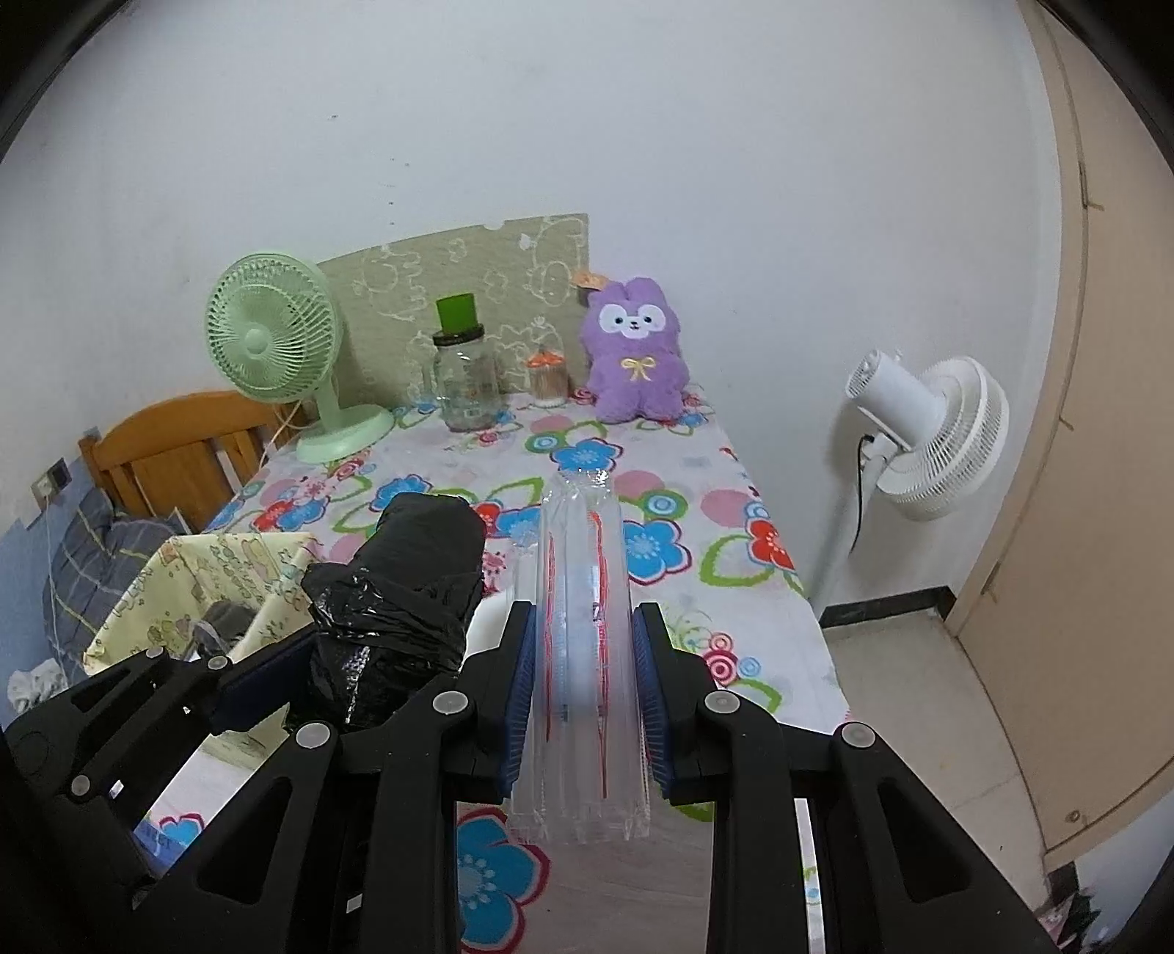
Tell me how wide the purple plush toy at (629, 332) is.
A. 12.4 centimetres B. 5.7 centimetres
A.

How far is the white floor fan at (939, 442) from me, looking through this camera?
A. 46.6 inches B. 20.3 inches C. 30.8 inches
B.

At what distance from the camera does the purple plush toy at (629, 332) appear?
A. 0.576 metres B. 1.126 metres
A.

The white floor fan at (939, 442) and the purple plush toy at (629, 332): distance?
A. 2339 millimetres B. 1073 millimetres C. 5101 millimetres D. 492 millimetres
D.

